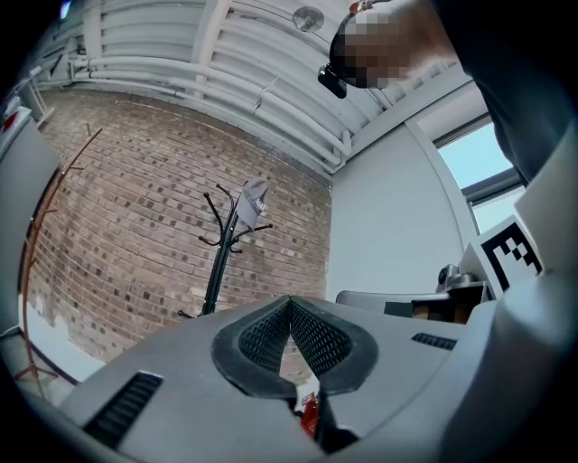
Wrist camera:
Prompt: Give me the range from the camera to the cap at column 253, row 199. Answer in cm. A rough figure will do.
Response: 52 cm

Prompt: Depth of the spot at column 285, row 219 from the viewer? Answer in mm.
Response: 1163 mm

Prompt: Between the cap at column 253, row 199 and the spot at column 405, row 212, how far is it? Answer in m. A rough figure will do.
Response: 1.11 m

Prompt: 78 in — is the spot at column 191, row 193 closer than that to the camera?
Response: Yep

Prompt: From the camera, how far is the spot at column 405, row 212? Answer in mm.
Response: 867 mm

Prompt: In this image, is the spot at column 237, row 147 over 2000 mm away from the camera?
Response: Nope

